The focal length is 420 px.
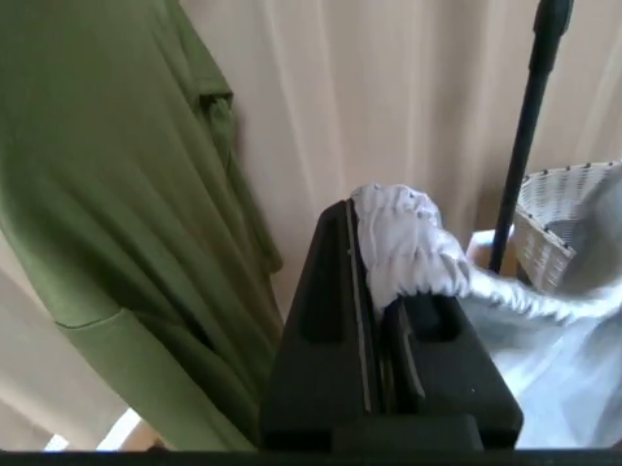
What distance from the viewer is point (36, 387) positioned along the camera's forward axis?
0.774 metres

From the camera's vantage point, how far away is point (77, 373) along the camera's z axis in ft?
2.746

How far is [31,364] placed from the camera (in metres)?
0.752

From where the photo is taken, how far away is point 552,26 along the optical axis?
369 mm

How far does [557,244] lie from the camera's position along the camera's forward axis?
642 millimetres

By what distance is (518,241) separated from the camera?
735 mm

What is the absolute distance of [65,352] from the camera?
0.798 metres

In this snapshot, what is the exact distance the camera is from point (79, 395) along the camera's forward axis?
33.84 inches

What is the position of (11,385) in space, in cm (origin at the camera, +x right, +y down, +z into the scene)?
(-50.1, 25.5, 72.3)

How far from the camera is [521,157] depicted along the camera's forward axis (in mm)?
491
